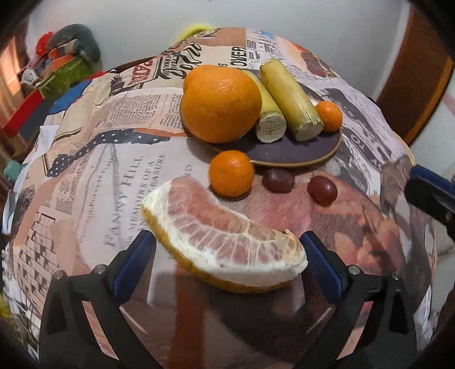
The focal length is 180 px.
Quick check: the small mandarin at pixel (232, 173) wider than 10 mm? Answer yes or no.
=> Yes
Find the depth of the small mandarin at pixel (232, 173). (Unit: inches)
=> 4.6 in
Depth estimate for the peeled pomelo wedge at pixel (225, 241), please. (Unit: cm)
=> 9.3 cm
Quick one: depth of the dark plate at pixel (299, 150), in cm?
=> 16.4 cm
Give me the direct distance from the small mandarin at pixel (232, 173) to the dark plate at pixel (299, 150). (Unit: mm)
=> 87 mm
